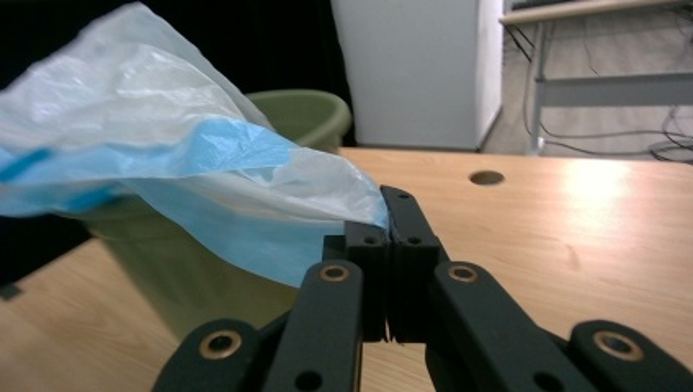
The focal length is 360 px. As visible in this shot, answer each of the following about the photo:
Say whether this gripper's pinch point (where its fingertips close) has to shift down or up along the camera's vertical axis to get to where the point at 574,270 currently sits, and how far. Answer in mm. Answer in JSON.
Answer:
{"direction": "down", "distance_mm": 67}

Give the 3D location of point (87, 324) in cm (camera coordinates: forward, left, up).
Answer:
(39.9, 29.2, -14.6)

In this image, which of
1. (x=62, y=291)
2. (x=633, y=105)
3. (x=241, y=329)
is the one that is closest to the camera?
(x=241, y=329)

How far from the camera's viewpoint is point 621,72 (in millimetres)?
2766

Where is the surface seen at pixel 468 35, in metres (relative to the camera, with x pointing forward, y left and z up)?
(1.668, -0.579, 0.757)

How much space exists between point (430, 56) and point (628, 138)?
1.130m

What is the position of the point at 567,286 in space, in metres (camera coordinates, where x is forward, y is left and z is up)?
(0.329, -0.207, -0.085)

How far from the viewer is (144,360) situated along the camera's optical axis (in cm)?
34.0

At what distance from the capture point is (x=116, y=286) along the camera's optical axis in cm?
45.4

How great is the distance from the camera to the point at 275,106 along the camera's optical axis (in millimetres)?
353

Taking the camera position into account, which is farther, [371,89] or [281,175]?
[371,89]

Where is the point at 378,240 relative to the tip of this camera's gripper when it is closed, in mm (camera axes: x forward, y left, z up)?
(-25, 1, -5)

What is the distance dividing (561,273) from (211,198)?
13.37 inches

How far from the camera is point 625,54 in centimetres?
317.9

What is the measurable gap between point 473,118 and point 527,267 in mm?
1642

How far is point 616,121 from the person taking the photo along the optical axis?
203.5 centimetres

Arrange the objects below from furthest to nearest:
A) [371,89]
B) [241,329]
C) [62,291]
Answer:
[371,89]
[62,291]
[241,329]

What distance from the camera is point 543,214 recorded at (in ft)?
1.410

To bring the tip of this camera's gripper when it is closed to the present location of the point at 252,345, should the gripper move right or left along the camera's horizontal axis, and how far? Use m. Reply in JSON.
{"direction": "left", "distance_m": 0.024}

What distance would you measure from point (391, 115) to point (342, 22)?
0.572 metres

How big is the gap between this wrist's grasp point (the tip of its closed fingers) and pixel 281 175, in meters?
0.046

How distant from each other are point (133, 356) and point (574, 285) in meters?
0.428

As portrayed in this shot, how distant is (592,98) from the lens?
163.2 cm

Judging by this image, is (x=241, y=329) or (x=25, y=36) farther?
(x=25, y=36)

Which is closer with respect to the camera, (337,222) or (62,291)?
(337,222)

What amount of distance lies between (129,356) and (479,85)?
188.4cm

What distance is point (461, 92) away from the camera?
5.953 feet
